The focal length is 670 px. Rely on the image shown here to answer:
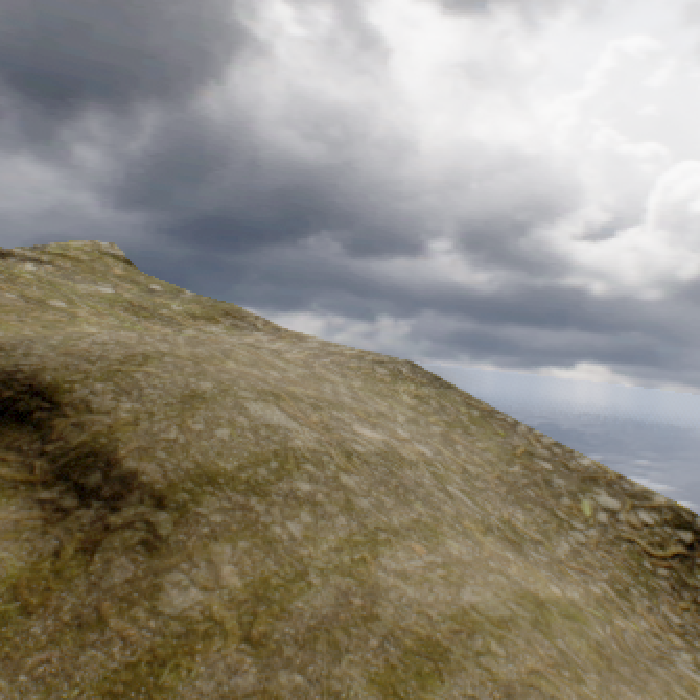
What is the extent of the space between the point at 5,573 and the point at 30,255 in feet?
123

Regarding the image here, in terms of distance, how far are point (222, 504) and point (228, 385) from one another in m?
5.83

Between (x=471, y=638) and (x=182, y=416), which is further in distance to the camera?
(x=182, y=416)

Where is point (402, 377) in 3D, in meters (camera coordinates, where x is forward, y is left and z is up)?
(36.96, -2.83, -1.23)

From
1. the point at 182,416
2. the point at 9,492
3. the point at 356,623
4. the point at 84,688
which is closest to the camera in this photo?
the point at 84,688

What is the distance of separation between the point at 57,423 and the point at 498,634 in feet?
38.0

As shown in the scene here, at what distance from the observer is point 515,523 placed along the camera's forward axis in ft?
83.1

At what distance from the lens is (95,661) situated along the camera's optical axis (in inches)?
466

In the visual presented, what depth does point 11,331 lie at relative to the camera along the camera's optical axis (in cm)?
2601

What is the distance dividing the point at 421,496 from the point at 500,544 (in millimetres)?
2877

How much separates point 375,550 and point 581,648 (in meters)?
5.32

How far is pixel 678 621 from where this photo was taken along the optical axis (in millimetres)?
25636

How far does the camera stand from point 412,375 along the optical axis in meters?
37.8

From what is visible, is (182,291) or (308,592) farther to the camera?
(182,291)

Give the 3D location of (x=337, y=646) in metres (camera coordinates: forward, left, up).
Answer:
(12.88, 0.21, -5.02)

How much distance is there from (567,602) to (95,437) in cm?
1355

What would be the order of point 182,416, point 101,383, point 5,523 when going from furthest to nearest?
1. point 101,383
2. point 182,416
3. point 5,523

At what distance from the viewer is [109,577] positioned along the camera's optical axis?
44.2 ft

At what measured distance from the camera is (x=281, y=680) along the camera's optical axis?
12052mm

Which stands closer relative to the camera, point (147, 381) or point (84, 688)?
point (84, 688)

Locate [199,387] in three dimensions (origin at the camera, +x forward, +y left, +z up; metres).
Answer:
(20.33, 4.44, -0.97)

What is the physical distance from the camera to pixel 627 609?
24375 mm

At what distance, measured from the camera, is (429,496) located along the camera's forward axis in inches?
858
